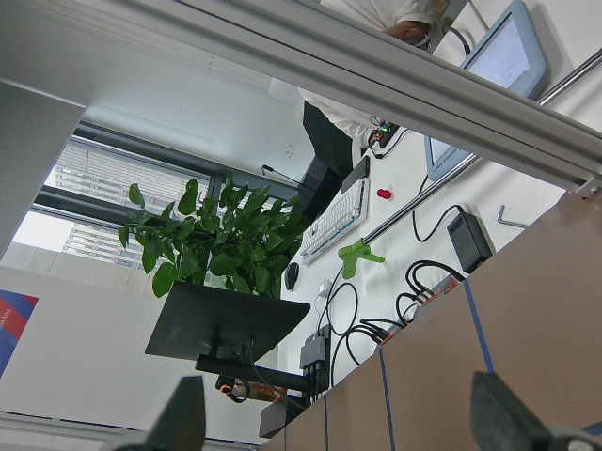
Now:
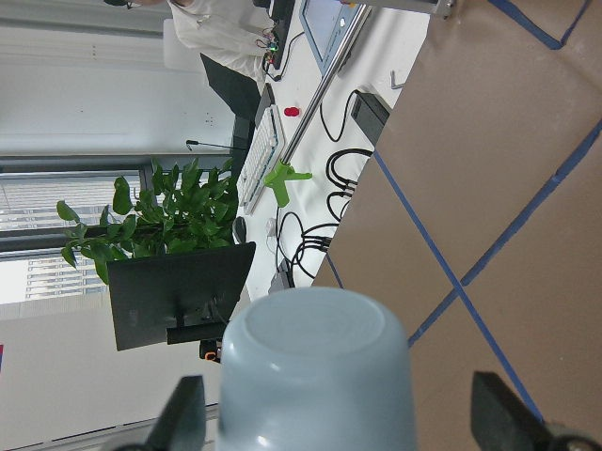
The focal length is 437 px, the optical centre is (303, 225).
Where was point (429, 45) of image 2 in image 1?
[557, 213]
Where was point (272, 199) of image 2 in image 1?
[335, 263]
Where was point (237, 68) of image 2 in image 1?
[341, 128]
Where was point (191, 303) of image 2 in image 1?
[229, 337]
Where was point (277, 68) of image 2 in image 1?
[381, 146]
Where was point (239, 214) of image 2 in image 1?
[295, 260]
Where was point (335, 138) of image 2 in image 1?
[421, 238]
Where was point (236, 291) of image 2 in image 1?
[274, 341]
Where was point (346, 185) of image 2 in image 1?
[421, 292]
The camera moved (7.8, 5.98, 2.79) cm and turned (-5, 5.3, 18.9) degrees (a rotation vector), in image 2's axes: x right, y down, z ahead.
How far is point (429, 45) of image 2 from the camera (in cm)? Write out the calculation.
Same point in image 1: (557, 213)
Lens distortion: small
Without the rotation = (557, 213) rotated by (5, -5.3, -18.9) degrees = (486, 104)
Parallax in y = 104 - 45 = 59 px
Pixels from centre = 104 - 225 = -121 px
Depth = (focal length * move down - pixels from centre * move ahead) / parallax = (437 * 5.98 - (-121) * 2.79) / 59 = (2613.26 - (-337.59)) / 59 = 2950.85 / 59 = 50.0 cm
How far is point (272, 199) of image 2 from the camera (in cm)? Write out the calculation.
Same point in image 1: (335, 263)
Lens distortion: small
Without the rotation = (335, 263) rotated by (5, -5.3, -18.9) degrees = (299, 220)
Parallax in x = 299 - 272 = 27 px
Pixels from centre = 299 - 303 = -4 px
Depth = (focal length * move right - pixels from centre * move ahead) / parallax = (437 * 7.8 - (-4) * 2.79) / 27 = (3408.6 - (-11.16)) / 27 = 3419.76 / 27 = 126.7 cm
